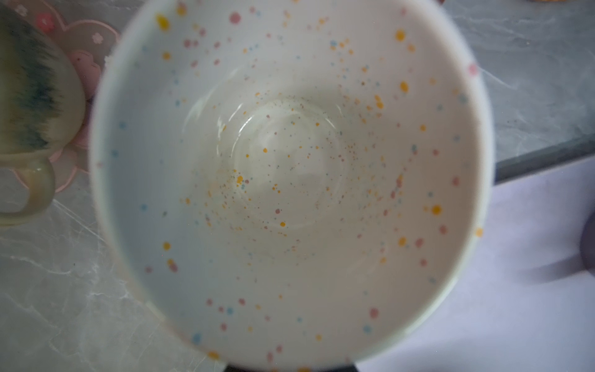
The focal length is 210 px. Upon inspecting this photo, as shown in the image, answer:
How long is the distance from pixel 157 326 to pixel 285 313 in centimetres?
21.0

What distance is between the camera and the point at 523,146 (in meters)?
0.17

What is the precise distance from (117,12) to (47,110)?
0.316ft

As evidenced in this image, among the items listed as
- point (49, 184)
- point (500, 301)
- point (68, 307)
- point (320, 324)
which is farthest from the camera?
point (68, 307)

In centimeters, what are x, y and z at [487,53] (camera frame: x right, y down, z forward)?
(15.2, -9.2, 16.0)

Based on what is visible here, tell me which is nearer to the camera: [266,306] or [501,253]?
[266,306]

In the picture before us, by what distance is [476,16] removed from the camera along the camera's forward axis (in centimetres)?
15.7

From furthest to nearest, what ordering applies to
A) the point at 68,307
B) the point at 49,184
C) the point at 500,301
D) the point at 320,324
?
the point at 68,307 > the point at 500,301 > the point at 49,184 > the point at 320,324

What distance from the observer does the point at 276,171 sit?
5.45 inches

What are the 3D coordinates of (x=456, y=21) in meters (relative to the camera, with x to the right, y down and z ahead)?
(0.127, -0.114, 0.159)

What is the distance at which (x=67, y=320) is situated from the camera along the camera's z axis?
20.8 cm

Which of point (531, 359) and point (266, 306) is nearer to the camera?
point (266, 306)

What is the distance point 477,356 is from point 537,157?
0.17 m

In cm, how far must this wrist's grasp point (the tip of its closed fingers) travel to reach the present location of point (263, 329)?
3.8

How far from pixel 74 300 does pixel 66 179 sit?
0.368ft

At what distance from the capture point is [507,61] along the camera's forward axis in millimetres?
160

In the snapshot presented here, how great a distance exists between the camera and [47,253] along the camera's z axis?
20.1cm

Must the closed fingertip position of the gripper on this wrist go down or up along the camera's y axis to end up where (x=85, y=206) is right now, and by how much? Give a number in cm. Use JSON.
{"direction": "up", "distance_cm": 3.0}

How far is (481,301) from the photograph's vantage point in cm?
17.8

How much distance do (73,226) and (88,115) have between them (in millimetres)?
99

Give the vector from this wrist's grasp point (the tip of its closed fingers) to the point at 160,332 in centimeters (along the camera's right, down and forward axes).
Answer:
(-12.5, 8.6, 10.9)

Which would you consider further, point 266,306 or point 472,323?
point 472,323

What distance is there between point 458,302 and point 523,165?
11.8 cm

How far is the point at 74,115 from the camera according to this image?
0.506ft

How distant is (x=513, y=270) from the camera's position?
0.17 meters

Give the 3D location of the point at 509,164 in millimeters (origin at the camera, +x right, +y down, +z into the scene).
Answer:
(176, -13, 167)

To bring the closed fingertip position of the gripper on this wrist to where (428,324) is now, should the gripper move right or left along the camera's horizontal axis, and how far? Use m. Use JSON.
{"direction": "right", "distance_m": 0.123}
